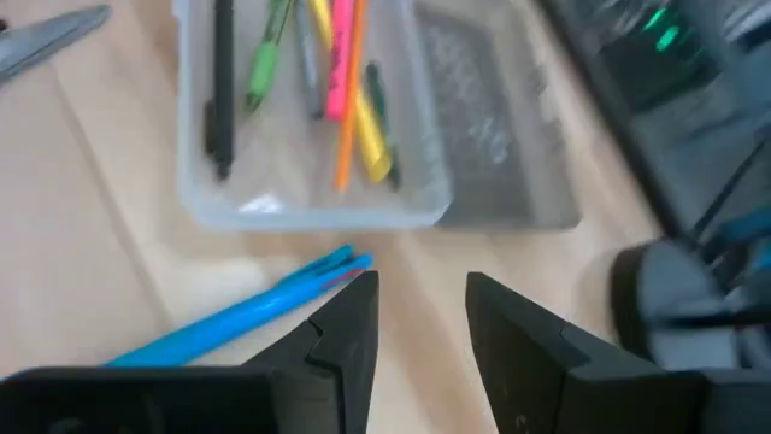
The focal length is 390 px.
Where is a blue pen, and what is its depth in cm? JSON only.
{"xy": [242, 318], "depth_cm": 17.0}
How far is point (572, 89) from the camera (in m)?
0.42
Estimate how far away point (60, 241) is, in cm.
15.4
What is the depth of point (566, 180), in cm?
30.5
